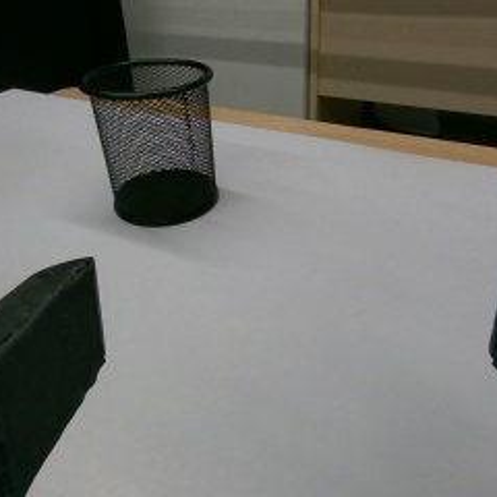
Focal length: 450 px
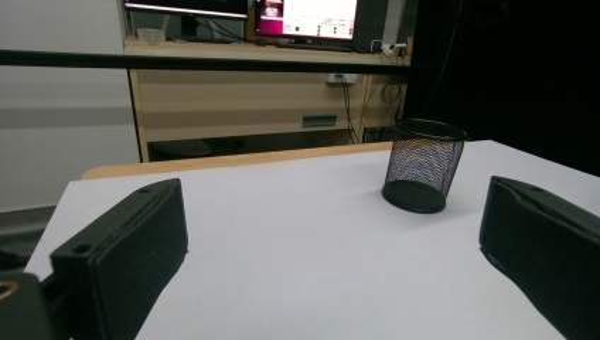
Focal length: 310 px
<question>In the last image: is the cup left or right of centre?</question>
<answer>right</answer>
